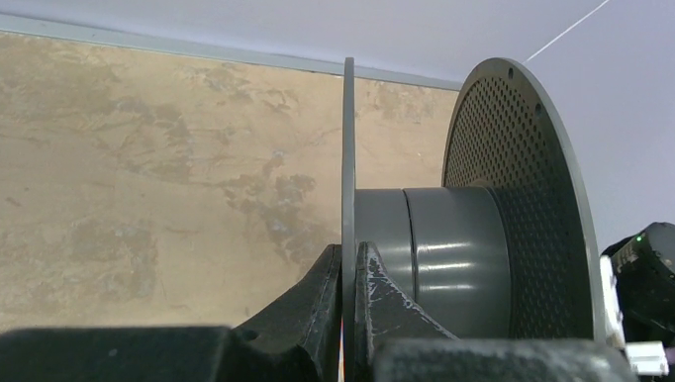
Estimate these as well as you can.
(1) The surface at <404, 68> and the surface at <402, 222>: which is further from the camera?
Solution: surface at <404, 68>
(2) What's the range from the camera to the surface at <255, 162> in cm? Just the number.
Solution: 55
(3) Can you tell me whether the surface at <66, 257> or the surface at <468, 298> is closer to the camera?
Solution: surface at <468, 298>
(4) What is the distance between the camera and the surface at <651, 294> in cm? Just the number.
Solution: 27
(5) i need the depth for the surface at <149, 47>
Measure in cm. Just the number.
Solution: 55
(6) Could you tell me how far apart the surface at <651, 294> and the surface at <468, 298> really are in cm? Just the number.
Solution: 20
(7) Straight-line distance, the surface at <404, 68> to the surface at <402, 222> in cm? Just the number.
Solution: 68
